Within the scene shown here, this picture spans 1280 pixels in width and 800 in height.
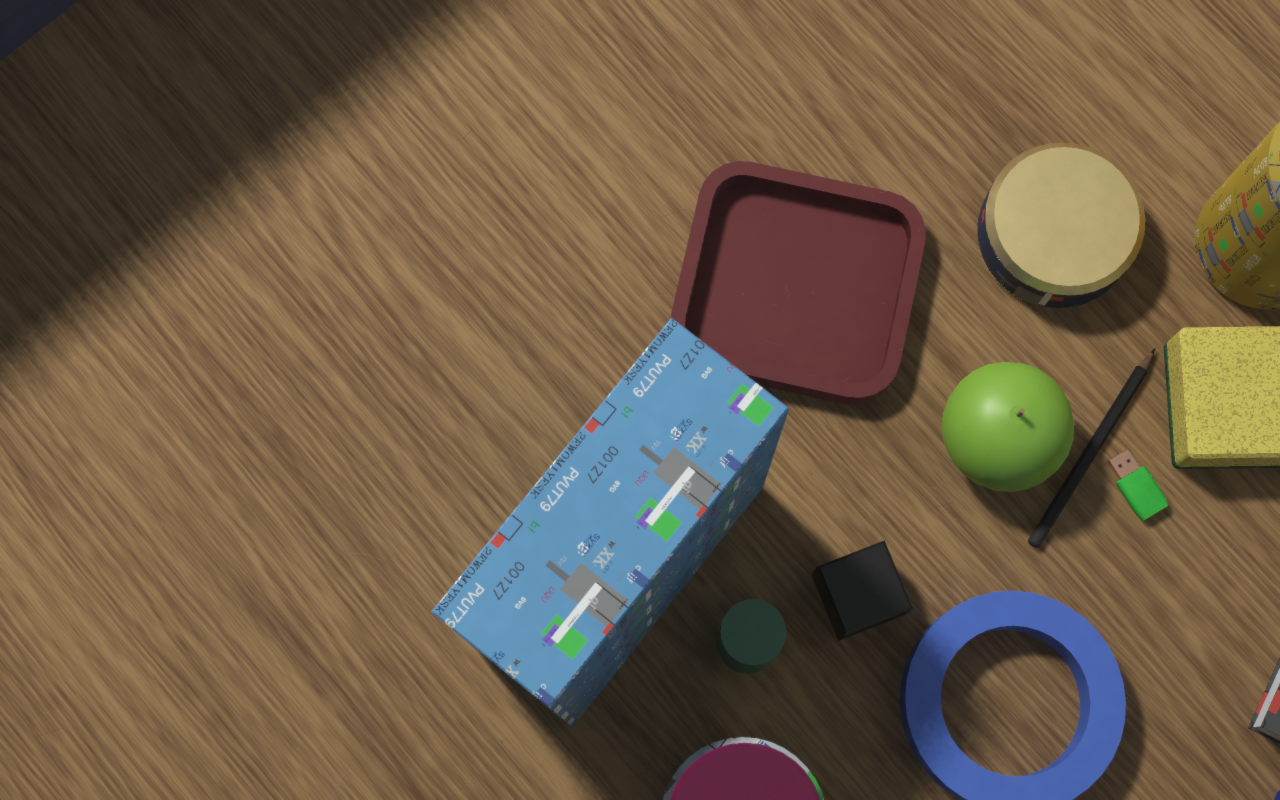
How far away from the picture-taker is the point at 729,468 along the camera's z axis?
31.58 inches

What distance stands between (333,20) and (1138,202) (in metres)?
0.456

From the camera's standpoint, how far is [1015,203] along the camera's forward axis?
1006 mm

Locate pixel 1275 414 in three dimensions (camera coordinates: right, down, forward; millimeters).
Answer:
(330, 8, 981)

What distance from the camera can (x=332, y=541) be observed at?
1.008 m

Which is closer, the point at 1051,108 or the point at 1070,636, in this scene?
the point at 1070,636

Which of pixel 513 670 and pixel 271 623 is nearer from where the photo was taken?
pixel 513 670

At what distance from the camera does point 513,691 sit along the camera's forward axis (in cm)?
99.1

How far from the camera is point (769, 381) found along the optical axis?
100.9cm

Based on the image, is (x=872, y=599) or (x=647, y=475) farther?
(x=872, y=599)

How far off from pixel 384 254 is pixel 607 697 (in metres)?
0.271

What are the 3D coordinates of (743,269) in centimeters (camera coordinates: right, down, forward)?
(5.7, -7.1, 103.4)

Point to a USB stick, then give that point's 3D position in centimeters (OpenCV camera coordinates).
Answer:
[1137, 486], at (26.3, 4.6, 100.2)

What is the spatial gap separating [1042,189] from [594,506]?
0.350 metres

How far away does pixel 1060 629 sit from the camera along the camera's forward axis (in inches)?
38.21

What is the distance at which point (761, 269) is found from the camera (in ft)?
3.391

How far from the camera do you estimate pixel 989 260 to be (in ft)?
3.351

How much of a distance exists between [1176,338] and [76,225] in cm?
60.0
